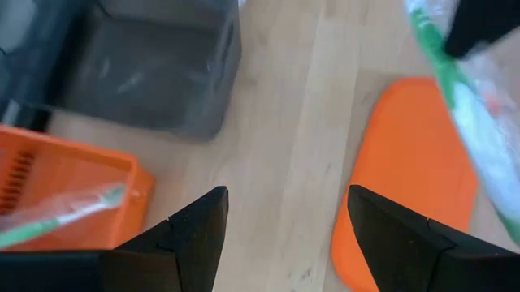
Query: From the camera's view, is it false that the toothbrush at 26,232 is to the left of the gripper?
1) yes
2) no
Result: 2)
Query: Seen from the camera, would moving leftward make the gripper's sideways miss of the toothbrush at 26,232 worse?
1) no
2) yes
Result: 1)
